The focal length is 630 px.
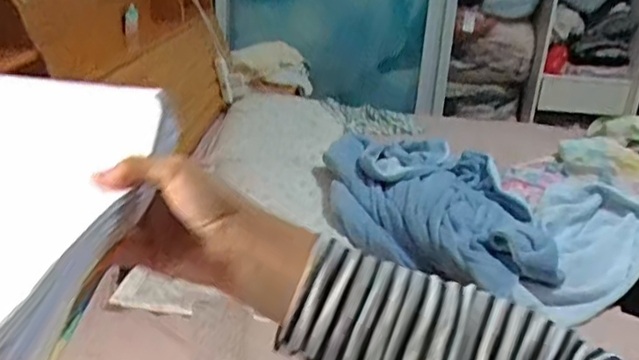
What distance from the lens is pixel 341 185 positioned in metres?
1.60

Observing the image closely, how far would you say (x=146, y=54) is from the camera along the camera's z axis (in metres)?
2.03

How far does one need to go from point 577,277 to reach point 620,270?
12.0 centimetres

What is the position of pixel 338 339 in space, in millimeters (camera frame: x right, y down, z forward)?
(12, 101, 396)

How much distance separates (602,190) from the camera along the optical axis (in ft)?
5.57

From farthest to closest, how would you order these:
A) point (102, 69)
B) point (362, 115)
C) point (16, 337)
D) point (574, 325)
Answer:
point (362, 115), point (102, 69), point (574, 325), point (16, 337)

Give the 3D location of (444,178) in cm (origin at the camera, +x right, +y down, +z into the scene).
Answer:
(31.5, -0.3, 157.5)

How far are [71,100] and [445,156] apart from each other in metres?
1.34

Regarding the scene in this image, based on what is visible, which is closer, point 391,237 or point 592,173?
point 391,237

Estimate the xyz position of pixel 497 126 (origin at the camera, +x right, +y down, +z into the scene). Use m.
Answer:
(0.619, -0.185, 2.178)

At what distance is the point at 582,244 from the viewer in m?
1.49

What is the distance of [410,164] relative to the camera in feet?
5.15

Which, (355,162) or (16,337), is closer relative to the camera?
(16,337)

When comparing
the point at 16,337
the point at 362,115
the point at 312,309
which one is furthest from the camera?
the point at 362,115

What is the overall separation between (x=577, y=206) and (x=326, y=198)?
26.13 inches

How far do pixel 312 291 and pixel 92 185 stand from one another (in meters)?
0.16

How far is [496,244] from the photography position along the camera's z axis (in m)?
1.35

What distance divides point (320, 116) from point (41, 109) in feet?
6.04

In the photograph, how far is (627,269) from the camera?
142.3cm

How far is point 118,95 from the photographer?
43.8 centimetres

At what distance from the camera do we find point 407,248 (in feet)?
4.53

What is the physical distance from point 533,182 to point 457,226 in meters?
0.45

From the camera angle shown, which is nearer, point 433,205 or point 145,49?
point 433,205
